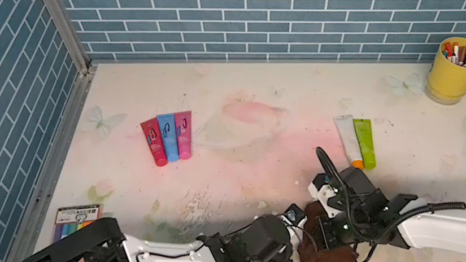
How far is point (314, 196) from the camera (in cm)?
85.7
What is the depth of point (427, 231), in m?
0.59
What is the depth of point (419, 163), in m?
1.02
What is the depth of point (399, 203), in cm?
67.6
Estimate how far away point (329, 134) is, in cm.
107.1
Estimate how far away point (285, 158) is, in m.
1.04
